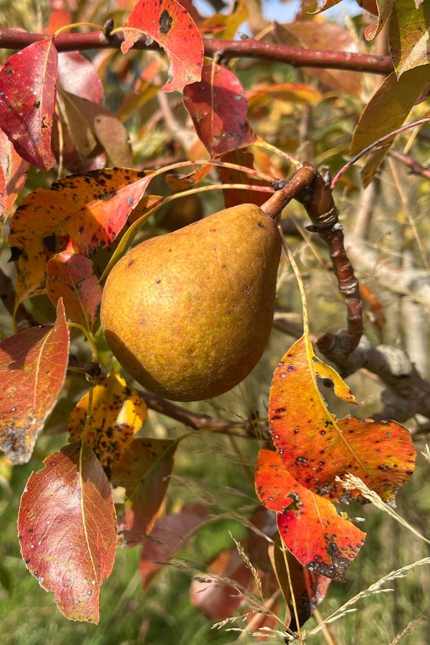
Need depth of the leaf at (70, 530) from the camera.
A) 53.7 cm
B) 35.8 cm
B
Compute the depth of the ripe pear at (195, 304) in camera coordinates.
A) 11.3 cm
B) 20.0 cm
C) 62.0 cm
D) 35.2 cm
D
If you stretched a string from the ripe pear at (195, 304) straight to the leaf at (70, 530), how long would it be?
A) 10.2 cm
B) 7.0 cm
A
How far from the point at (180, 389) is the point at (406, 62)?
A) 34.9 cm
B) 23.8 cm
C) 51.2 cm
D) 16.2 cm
D
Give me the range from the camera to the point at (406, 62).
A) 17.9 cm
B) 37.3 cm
B
